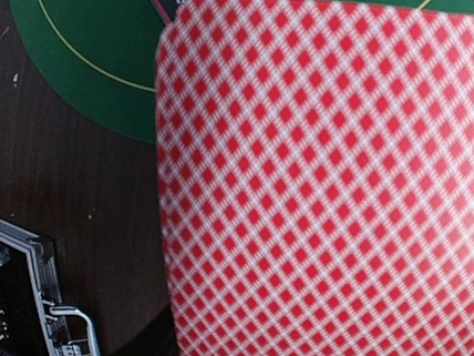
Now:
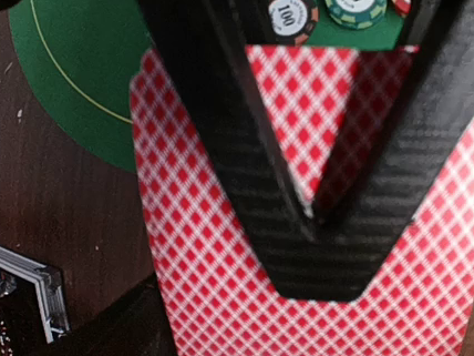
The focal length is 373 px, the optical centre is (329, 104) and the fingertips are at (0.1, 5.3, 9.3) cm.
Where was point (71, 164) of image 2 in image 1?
[65, 130]
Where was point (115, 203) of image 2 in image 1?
[109, 169]
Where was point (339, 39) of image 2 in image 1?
out of view
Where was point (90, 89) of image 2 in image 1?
[87, 51]
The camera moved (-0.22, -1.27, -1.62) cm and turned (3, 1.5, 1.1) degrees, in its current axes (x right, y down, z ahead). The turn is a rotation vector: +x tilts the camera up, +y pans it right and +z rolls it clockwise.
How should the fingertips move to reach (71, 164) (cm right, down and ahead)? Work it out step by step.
Match in image 1: (65, 130)
Lens distortion: large, but it mostly cancels out here
Without the rotation = (65, 130) rotated by (-3, -1.5, -1.1) degrees = (49, 156)
Shift in x = 49 - 71 = -22 px
Pixels from centre = 49 - 329 = -280 px
Depth = (focal length * move right - pixels from centre * move ahead) / shift = (373 * (-0.22) - (-280) * (-1.62)) / (-22) = (-82.06 - 453.6) / (-22) = -535.66 / (-22) = 24.3 cm
Right of the camera ~ -20.3 cm
Down from the camera ~ 4.8 cm
From the fingertips = (right, down, depth) - fingertips = (-20.3, 4.8, 24.3) - (0.1, 5.3, 9.3) = (-20.4, -0.5, 15.0) cm
Between the fingers? no
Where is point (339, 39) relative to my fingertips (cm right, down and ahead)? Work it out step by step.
Match in image 1: out of view, so can't triangulate
Depth ~ 24.1 cm
Right of the camera = (x - centre x) * depth / focal length = (339 - 329) * 24.1 / 373 = 0.6 cm
Down from the camera = (y - centre y) * depth / focal length = (39 - 104) * 24.1 / 373 = -4.2 cm
From the fingertips = (right, down, depth) - fingertips = (0.6, -4.2, 24.1) - (0.1, 5.3, 9.3) = (0.5, -9.5, 14.8) cm
Between the fingers? no
